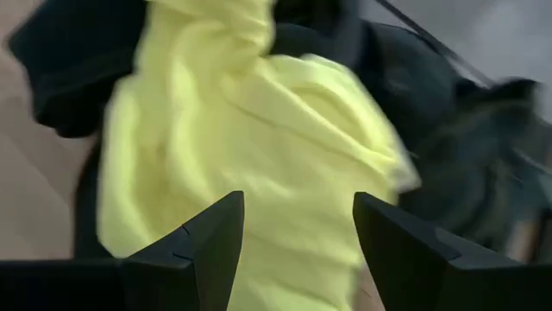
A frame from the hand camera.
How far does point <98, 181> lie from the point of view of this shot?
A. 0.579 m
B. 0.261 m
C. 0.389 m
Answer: B
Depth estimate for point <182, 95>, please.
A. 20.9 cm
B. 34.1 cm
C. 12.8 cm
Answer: A
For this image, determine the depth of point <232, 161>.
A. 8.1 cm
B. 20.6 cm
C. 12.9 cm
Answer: B
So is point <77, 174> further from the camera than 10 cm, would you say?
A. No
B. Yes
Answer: B
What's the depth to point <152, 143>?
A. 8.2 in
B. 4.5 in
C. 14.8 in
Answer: A
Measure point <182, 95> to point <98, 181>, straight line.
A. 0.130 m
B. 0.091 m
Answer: A
